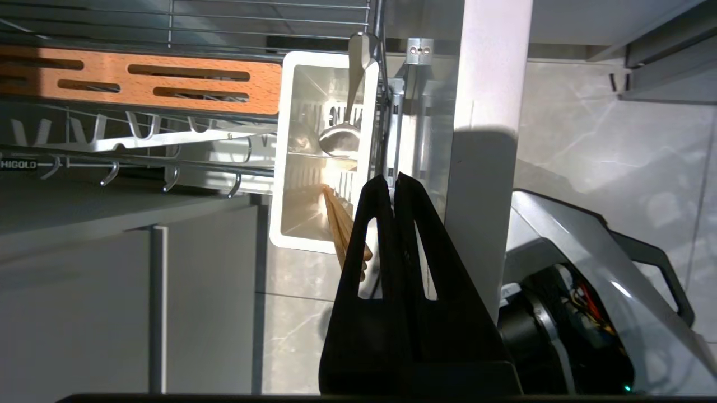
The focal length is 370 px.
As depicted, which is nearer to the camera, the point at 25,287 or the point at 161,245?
the point at 25,287

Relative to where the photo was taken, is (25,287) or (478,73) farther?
(25,287)

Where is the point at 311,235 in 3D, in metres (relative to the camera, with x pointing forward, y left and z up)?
(0.344, 0.044, -0.027)

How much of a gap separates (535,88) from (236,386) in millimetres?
926

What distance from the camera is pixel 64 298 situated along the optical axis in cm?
35.7

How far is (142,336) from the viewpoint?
46.1 centimetres

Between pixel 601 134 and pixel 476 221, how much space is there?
865 mm

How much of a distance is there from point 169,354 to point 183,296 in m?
0.081

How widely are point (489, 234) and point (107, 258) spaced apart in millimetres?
449

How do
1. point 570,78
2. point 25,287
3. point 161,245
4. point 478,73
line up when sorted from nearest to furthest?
point 478,73 → point 25,287 → point 161,245 → point 570,78

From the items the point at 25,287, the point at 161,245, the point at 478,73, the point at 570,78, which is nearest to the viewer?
the point at 478,73

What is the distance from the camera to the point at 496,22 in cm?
10.3

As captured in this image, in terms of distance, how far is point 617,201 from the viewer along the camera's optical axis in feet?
2.656

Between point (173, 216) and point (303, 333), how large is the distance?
529 millimetres

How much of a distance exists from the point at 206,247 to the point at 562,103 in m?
0.785

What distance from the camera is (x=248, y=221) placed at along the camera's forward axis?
78.2cm

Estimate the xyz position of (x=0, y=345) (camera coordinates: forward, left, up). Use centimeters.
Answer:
(30.2, 30.0, -11.6)

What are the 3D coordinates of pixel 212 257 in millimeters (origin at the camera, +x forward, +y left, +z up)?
(625, 252, -88)

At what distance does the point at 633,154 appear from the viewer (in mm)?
787

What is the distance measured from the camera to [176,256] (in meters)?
0.531

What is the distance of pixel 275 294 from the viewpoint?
91.4 cm

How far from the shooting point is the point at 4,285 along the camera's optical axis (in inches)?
12.00
